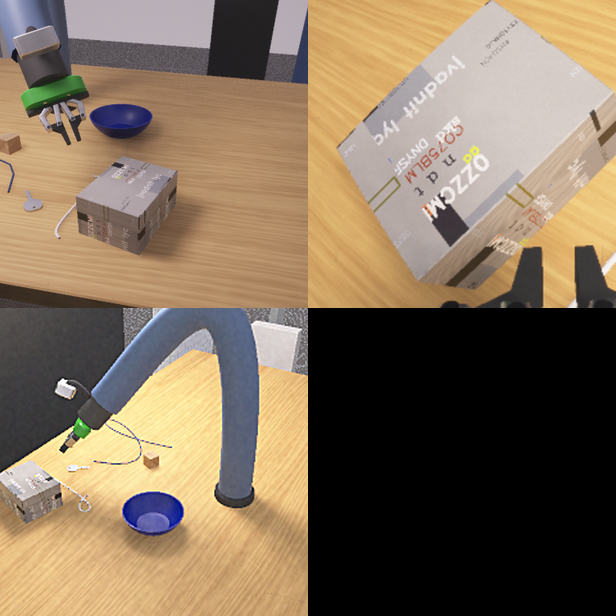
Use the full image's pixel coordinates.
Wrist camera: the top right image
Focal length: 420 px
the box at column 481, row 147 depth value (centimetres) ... 18.7
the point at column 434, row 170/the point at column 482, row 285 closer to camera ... point at column 434, row 170
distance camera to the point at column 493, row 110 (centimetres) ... 19.1
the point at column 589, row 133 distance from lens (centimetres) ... 18.1
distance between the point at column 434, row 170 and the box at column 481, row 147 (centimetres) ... 2.5
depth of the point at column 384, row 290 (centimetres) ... 25.6
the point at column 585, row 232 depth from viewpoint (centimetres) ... 21.4
